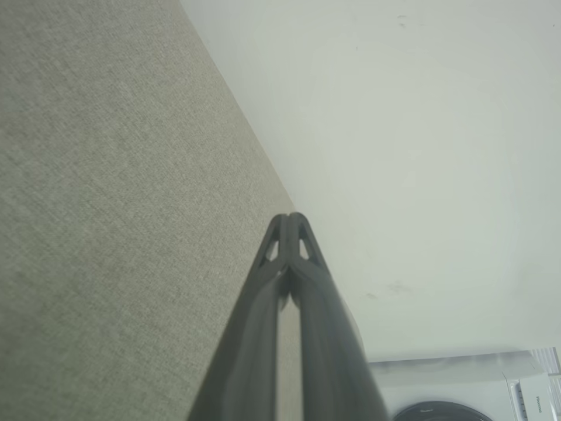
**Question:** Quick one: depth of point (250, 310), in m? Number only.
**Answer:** 0.068

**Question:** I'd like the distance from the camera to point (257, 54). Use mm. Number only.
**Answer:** 512

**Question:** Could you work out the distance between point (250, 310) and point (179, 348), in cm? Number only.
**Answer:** 15.4

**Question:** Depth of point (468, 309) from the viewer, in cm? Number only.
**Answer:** 90.2

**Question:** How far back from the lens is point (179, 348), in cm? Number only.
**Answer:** 19.5

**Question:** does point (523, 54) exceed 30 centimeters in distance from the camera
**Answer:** Yes

